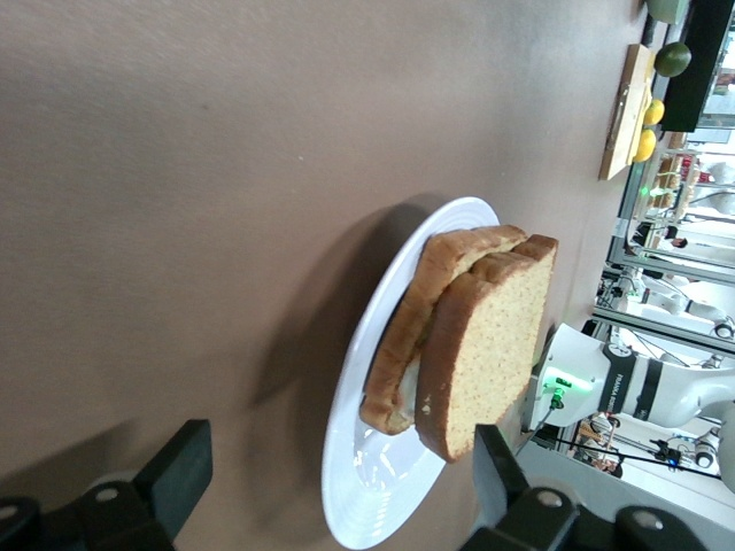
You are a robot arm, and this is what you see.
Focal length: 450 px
the top slice near (494,346) lateral side relative to the gripper	Right
the top slice near (494,346) forward separation from fingertips along the gripper's axis	8.2 cm
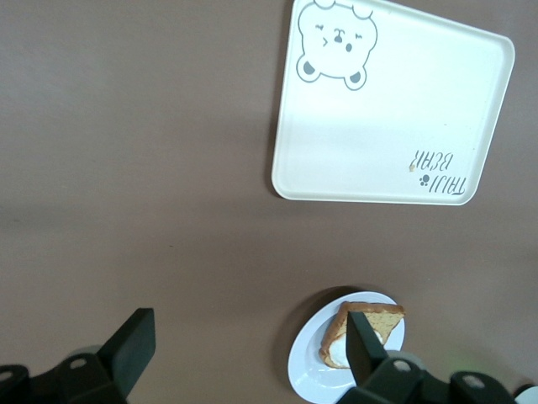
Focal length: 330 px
the plate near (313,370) lateral side relative to the gripper	Right
the cream bear-print tray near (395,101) forward separation from fingertips along the gripper's axis	32.2 cm
